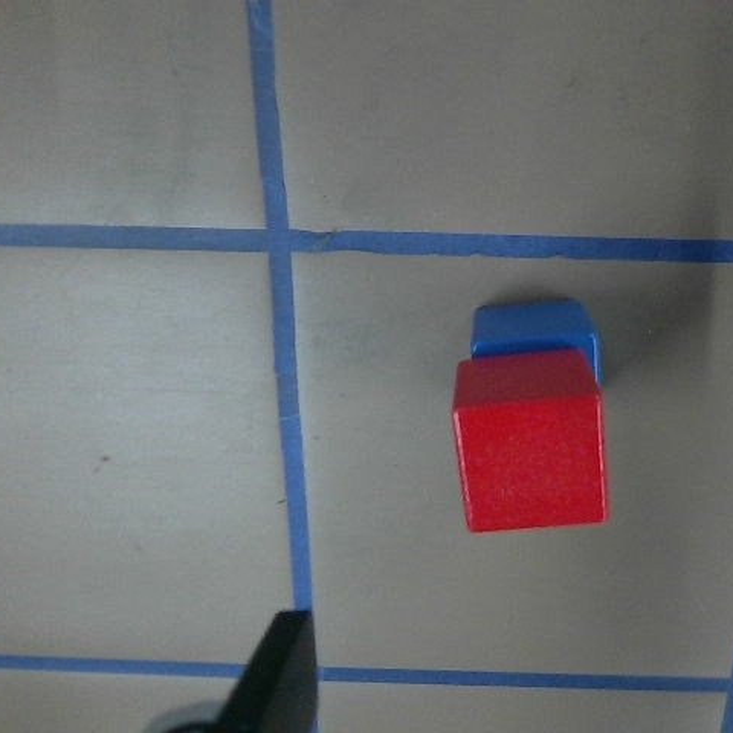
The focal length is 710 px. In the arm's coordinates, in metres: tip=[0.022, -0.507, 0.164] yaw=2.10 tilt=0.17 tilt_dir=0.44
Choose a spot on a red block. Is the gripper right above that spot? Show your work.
Red block: at (526, 408)
Spot straight below the gripper: (513, 476)
Error right in the picture ≈ 0.005 m
Error up in the picture ≈ 0.024 m
Picture right, in the arm's axes = (cos(yaw), sin(yaw)) = (cos(2.10), sin(2.10)) = (-0.505, 0.863)
Picture up, in the arm's axes = (-sin(yaw), cos(yaw)) = (-0.863, -0.505)
Move = error right * picture right + error up * picture up = 0.005 * (-0.505, 0.863) + 0.024 * (-0.863, -0.505) = (-0.023, -0.008) m
New position = tip + move = (0.022, -0.507) + (-0.023, -0.008) = (-0.001, -0.515) m
Distance to move = sqrt((-0.023)^2 + (-0.008)^2) = 0.024 m
Lined up (within 0.02 m)? 0.024 >= 0.02, so no
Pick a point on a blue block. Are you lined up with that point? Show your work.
Blue block: at (559, 324)
Spot straight below the gripper: (513, 476)
Error right in the picture ≈ 0.022 m
Error up in the picture ≈ 0.039 m
Picture right, in the arm's axes = (cos(yaw), sin(yaw)) = (cos(2.10), sin(2.10)) = (-0.505, 0.863)
Picture up, in the arm's axes = (-sin(yaw), cos(yaw)) = (-0.863, -0.505)
Move = error right * picture right + error up * picture up = 0.022 * (-0.505, 0.863) + 0.039 * (-0.863, -0.505) = (-0.045, -0.001) m
New position = tip + move = (0.022, -0.507) + (-0.045, -0.001) = (-0.023, -0.508) m
Distance to move = sqrt((-0.045)^2 + (-0.001)^2) = 0.045 m
Lined up (within 0.02 m)? 0.045 >= 0.02, so no
